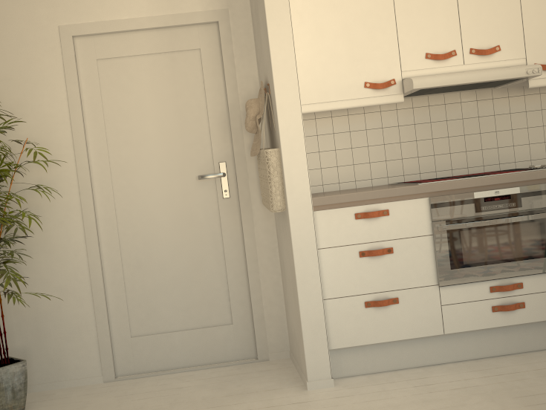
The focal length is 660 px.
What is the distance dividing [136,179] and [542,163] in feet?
7.84

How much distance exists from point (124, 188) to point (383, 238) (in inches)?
58.6

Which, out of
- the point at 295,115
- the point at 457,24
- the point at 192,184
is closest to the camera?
the point at 295,115

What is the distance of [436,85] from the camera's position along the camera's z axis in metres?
3.39

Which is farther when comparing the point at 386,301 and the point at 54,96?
the point at 54,96

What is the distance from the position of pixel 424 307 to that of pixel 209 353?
1270 millimetres

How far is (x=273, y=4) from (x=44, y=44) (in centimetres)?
136

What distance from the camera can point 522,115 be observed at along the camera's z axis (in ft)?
13.0

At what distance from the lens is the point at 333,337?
329 cm

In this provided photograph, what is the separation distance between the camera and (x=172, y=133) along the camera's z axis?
148 inches

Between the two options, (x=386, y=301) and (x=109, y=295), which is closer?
(x=386, y=301)

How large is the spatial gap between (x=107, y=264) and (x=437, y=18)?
2.26 meters

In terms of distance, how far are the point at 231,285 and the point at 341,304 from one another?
782 millimetres

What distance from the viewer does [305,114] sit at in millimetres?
3804

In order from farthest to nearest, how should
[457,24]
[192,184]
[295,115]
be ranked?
[192,184]
[457,24]
[295,115]

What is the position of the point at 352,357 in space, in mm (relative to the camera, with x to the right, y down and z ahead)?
(401, 774, 3366)

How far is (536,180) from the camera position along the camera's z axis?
11.1 feet

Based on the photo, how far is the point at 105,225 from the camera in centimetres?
372

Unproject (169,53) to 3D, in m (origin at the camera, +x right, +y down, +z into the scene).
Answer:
(-0.60, -0.87, 3.74)

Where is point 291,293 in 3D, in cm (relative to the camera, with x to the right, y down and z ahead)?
(10, 46, 345)

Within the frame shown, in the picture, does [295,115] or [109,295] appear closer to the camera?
[295,115]

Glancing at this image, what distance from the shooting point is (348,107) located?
3.50m

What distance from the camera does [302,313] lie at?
127 inches
